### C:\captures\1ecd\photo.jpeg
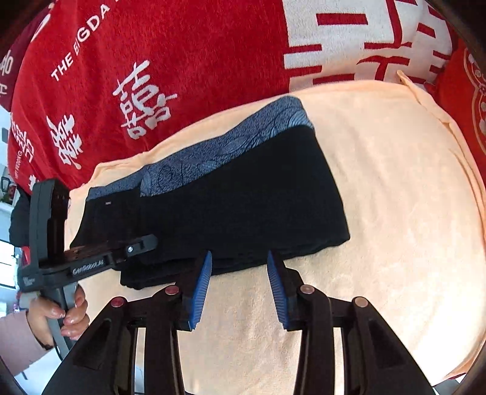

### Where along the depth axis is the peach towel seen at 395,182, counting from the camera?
Approximately 0.145 m

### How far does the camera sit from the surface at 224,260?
Approximately 0.187 m

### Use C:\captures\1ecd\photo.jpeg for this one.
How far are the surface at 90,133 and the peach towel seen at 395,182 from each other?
Approximately 0.598 m

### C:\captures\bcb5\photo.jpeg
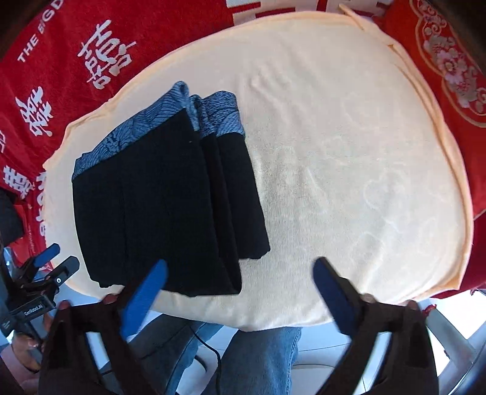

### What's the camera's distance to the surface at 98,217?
Approximately 0.211 m

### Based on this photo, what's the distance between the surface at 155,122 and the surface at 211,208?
Approximately 0.100 m

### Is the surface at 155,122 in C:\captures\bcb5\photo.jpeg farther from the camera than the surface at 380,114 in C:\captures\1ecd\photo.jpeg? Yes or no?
No

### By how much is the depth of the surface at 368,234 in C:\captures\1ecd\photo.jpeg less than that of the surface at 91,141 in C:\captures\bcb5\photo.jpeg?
0.209 m

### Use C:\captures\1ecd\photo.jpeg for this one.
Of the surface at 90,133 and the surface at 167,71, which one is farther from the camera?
The surface at 90,133

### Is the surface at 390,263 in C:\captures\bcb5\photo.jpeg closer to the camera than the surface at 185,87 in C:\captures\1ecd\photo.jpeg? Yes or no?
Yes

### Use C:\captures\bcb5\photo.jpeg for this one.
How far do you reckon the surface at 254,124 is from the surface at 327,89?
Approximately 0.107 m

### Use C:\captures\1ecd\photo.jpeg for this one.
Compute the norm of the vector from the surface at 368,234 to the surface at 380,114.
Approximately 0.185 m

